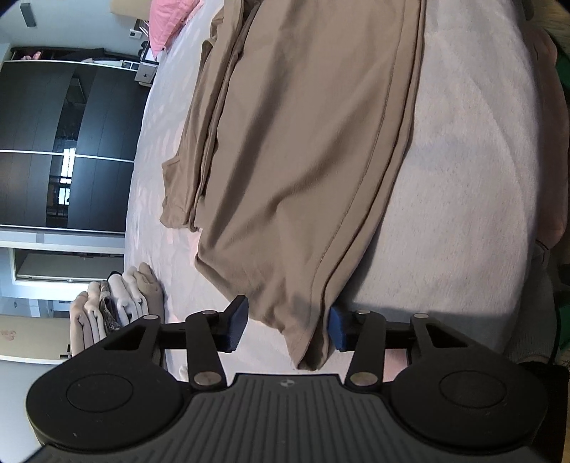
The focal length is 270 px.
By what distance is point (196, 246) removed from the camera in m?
0.33

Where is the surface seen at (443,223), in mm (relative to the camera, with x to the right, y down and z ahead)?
(71, -8, 109)

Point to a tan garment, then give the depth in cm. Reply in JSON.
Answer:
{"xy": [306, 142], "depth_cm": 16.1}

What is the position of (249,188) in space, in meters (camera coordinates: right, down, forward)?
(-0.029, -0.039, 0.196)

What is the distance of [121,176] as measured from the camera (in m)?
2.06

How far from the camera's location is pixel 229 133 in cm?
26.5

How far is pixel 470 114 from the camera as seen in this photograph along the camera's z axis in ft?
0.31

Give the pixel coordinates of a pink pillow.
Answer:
[167, 17]

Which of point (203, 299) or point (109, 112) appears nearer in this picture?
point (203, 299)

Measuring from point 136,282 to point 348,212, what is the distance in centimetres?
53.7

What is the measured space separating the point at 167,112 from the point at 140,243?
434mm

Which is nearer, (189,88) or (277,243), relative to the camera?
(277,243)

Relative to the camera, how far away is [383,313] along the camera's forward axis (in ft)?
0.43

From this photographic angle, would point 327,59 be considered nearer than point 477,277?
No

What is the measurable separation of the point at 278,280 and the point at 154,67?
6.666 feet

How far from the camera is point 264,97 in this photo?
18.4 cm

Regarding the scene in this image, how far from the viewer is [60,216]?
1752 mm

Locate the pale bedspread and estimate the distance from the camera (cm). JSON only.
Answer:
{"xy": [463, 177], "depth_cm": 10.1}

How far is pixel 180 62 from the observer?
0.67m

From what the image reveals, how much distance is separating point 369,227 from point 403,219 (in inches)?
0.71
